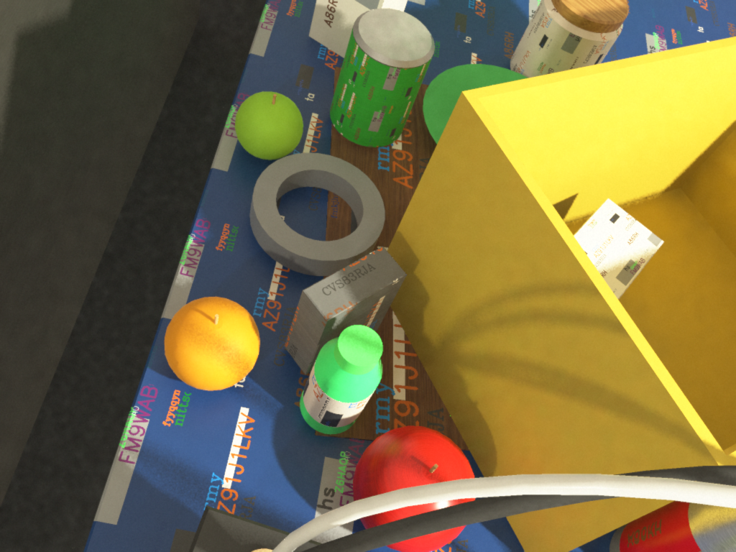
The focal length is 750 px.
### More than 20 cm between the camera and the box at pixel column 343, row 305? (yes/no)
Yes.

### camera to the bottle at pixel column 342, row 380 distance pls
In centimetres, please. Leave out the unit.
49

### For this image, determine the depth of the surface at column 281, row 85. In centimetres, please. Leave out the unit.
74

### Work out how far the can at pixel column 380, row 76 is from the camera's viewpoint. In centimetres, please. Leave out the unit.
64

### In terms of distance to the camera, which is greater: the surface at column 357, row 300 or the surface at column 110, row 80?
surface at column 110, row 80

### How far off is the surface at column 539, row 504 from whoever took this picture? In centimetres, please. Leave out the unit.
27

### I want to know how far the surface at column 600, row 45 is from the camera. In centimetres, please. Leave out the unit.
75

### In this picture, how far from the camera is the surface at column 686, row 203? In centimetres, please. Leave out the unit.
78

